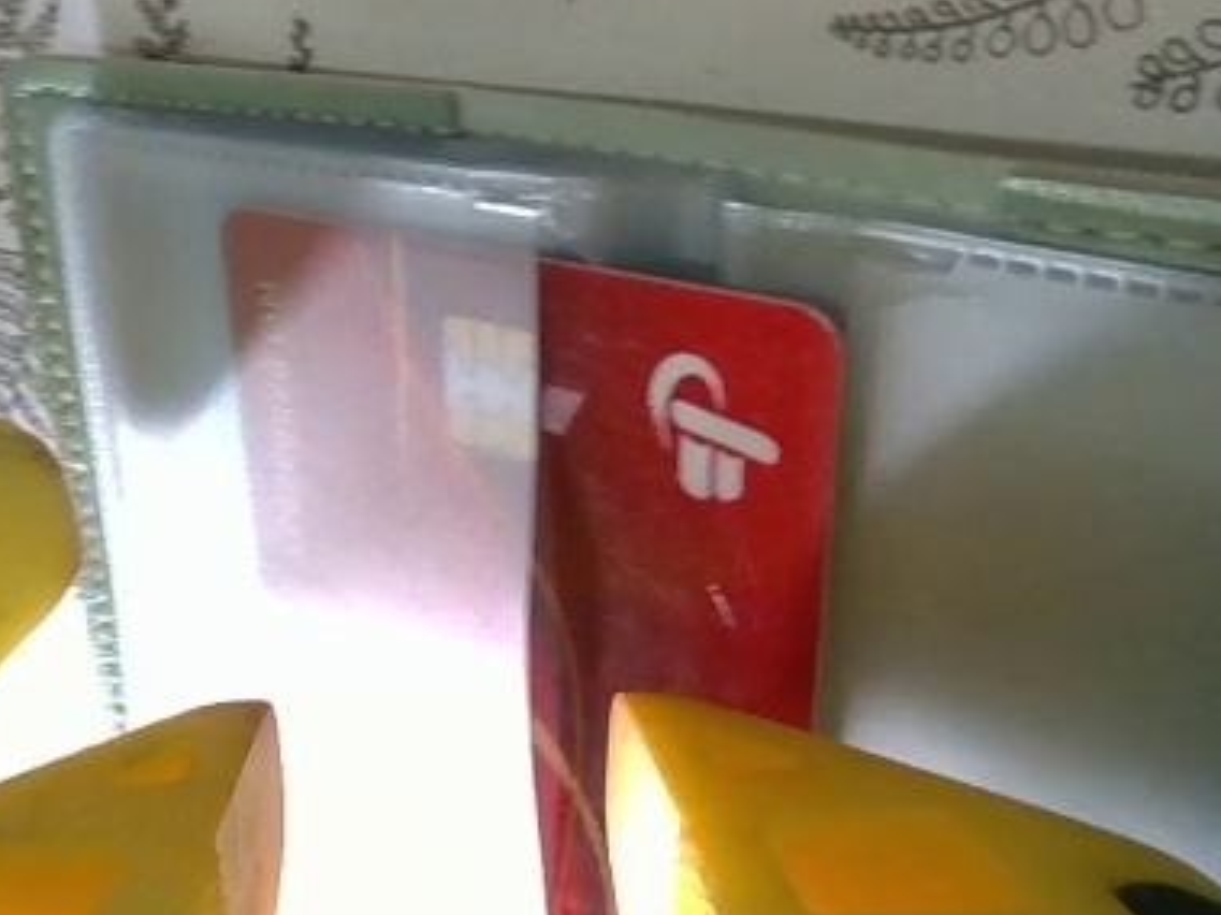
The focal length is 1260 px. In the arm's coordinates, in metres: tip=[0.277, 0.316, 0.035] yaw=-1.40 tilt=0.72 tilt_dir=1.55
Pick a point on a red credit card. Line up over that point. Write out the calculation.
Red credit card: pixel (691, 394)
Where the gripper would land: (582, 650)
Gap right in the image: about 0.009 m
Gap up in the image: about 0.026 m
Image right, in the arm's axes = (cos(yaw), sin(yaw)) = (cos(-1.40), sin(-1.40)) = (0.170, -0.985)
Image up, in the arm's axes = (-sin(yaw), cos(yaw)) = (0.985, 0.170)
Move = gap right * image right + gap up * image up = 0.009 * (0.170, -0.985) + 0.026 * (0.985, 0.170) = (0.027, -0.004) m
New position = tip + move = (0.277, 0.316) + (0.027, -0.004) = (0.304, 0.312) m
Length of the move = sqrt(0.027^2 + (-0.004)^2) = 0.027 m
Lined up to begin with (within 0.02 m)? 0.027 >= 0.02, so no
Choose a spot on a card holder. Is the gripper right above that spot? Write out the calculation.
Card holder: pixel (1142, 562)
Where the gripper would land: (582, 650)
Gap right in the image: about 0.039 m
Gap up in the image: about 0.021 m
Image right, in the arm's axes = (cos(yaw), sin(yaw)) = (cos(-1.40), sin(-1.40)) = (0.170, -0.985)
Image up, in the arm's axes = (-sin(yaw), cos(yaw)) = (0.985, 0.170)
Move = gap right * image right + gap up * image up = 0.039 * (0.170, -0.985) + 0.021 * (0.985, 0.170) = (0.027, -0.035) m
New position = tip + move = (0.277, 0.316) + (0.027, -0.035) = (0.304, 0.281) m
Length of the move = sqrt(0.027^2 + (-0.035)^2) = 0.044 m
Lined up (within 0.02 m)? 0.044 >= 0.02, so no
